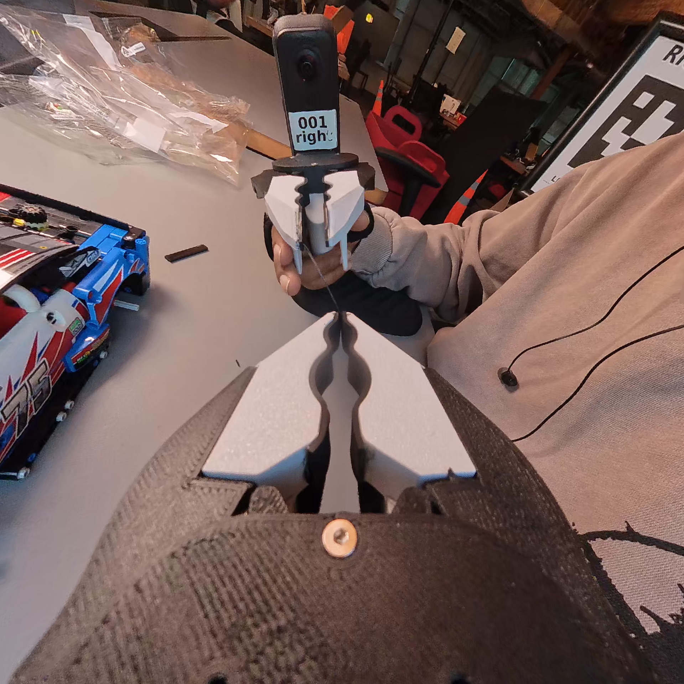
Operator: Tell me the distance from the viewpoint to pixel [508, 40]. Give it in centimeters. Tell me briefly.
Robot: The range from the camera to pixel [508, 40] is 453.0 cm.
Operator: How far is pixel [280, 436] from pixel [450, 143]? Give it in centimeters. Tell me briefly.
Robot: Straight-line distance, pixel [280, 436] to pixel [450, 143]: 150.0 cm.
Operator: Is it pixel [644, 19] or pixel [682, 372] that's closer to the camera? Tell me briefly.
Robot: Pixel [644, 19] and pixel [682, 372] differ in depth, and the closer of them is pixel [682, 372].
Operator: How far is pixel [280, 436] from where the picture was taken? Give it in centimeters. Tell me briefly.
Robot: Seen from the camera, pixel [280, 436] lies at a depth of 7.3 cm.
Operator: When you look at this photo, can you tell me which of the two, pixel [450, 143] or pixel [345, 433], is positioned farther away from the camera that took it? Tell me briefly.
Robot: Between pixel [345, 433] and pixel [450, 143], the one that lies farther from the camera is pixel [450, 143].
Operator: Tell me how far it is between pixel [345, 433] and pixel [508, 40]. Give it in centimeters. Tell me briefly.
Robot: Measured in 3D, the distance from pixel [345, 433] to pixel [508, 40] is 698.0 cm.
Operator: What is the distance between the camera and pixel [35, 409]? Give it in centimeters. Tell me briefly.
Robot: Pixel [35, 409] sits 16.1 cm from the camera.
